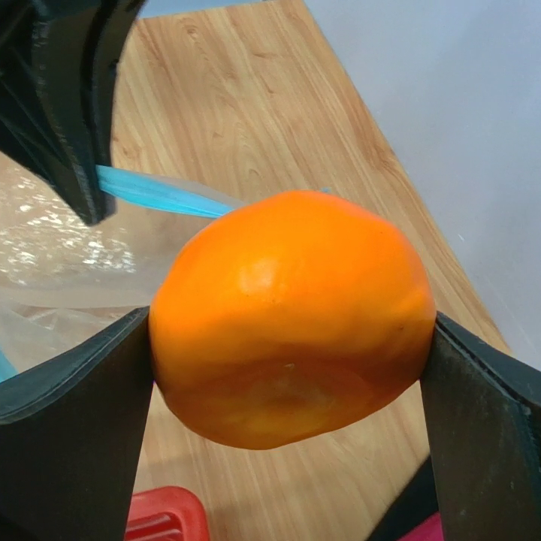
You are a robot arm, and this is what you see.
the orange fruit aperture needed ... 74 millimeters
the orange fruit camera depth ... 106 millimeters
